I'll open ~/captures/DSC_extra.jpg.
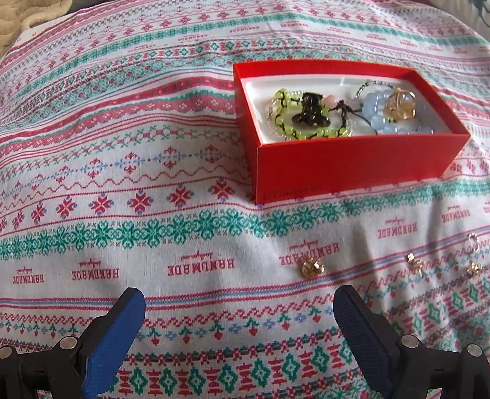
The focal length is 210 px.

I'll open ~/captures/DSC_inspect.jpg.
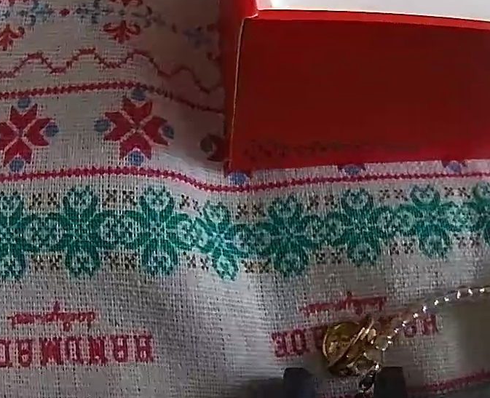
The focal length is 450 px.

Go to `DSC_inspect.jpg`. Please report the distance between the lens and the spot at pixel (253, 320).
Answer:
Roughly 11.8 cm from the viewpoint.
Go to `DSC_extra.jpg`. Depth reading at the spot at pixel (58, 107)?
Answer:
23.3 cm, roughly.
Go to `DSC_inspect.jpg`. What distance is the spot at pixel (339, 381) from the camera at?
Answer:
I'd estimate 11.7 cm.
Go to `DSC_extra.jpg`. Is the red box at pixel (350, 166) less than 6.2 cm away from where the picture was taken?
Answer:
no
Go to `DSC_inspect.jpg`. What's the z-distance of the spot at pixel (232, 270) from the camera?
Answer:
Estimated at 12.1 cm.
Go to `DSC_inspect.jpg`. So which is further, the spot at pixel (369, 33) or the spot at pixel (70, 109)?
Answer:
The spot at pixel (70, 109) is the farther one.
